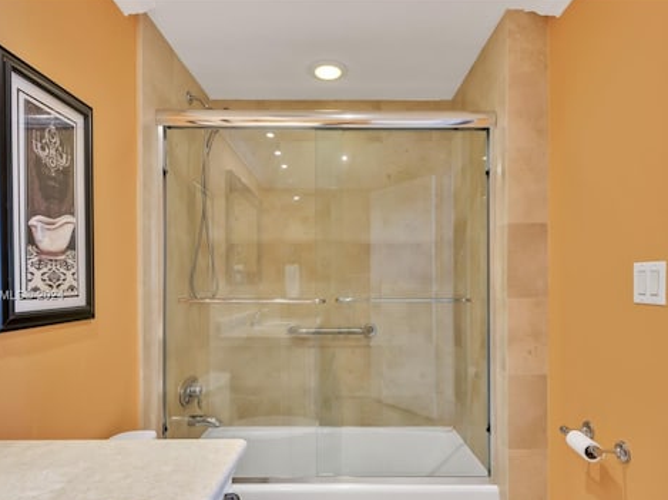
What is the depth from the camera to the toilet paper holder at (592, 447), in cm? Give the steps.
Edge pixels: (562, 426), (626, 463)
Real size across the line of sight ≈ 21.8 cm
Apparent size = √((626 - 562)² + (463 - 426)²) = 74 px
Focal length ≈ 470 px
Depth = focal length × real size / apparent size = 470 × 21.8 / 74 = 138.5 cm
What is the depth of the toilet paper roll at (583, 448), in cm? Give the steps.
Edge pixels: (568, 432), (600, 459)
Real size across the line of sight ≈ 13.0 cm
Apparent size = √((600 - 568)² + (459 - 432)²) = 42 px
Depth = focal length × real size / apparent size = 470 × 13.0 / 42 = 145.5 cm
